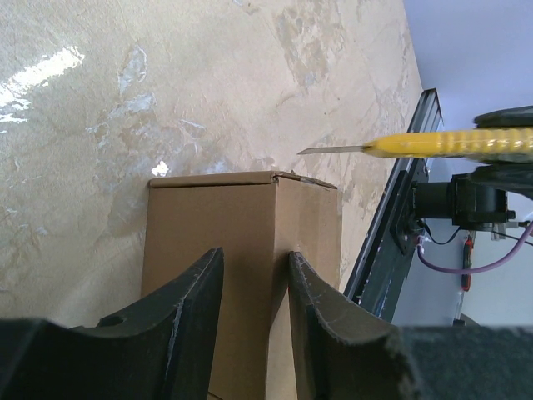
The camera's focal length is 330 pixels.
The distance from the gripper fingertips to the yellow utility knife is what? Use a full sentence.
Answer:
The yellow utility knife lies roughly 104 millimeters from the fingertips.
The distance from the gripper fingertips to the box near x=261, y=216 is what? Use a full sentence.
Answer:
The box lies roughly 19 millimeters from the fingertips.
